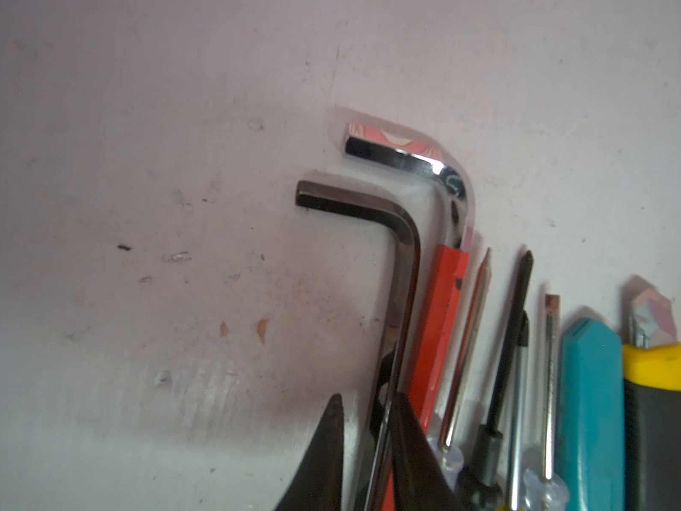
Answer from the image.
How far off is the spot at pixel (214, 469) from whoever took this picture? Roughly is fine. Reply in plain English.
Answer:
11 cm, roughly.
How far off is the spot at pixel (579, 340) from whoever took this picture? Roughly is fine. Reply in plain English.
Answer:
11 cm, roughly.
How far off is the black hex key located at (404, 247) from whoever took this picture? Roughly is fine. Reply in plain English.
Answer:
10 cm, roughly.
How far off is the yellow-black knife located at (661, 420) from whoever took this picture? Roughly is fine. Reply in plain English.
Answer:
11 cm, roughly.
How far off is the red sleeve located at (436, 320) from whoever took this picture? Roughly is fine. Reply in plain English.
Answer:
10 cm, roughly.
How far off is the spot at pixel (373, 44) from whoever took this picture? Roughly is fine. Reply in plain English.
Answer:
10 cm, roughly.
Depth estimate for the teal knife located at (591, 397), please. Roughly is fine. Reply in plain English.
Answer:
11 cm, roughly.
Depth estimate for the spot at pixel (223, 420), please. Roughly is fine. Reply in plain English.
Answer:
About 10 cm from the camera.
